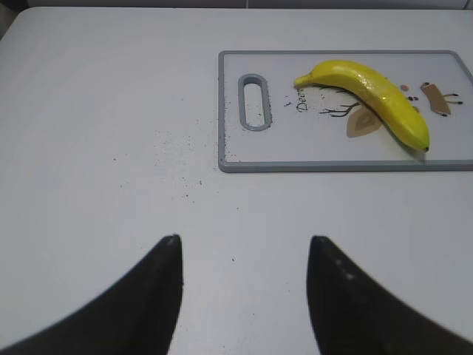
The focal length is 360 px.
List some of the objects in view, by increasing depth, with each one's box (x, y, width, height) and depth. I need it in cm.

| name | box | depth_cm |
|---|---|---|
| gray cutting board | [219, 51, 254, 121] | 45.7 |
| yellow banana | [294, 61, 135, 91] | 46.4 |

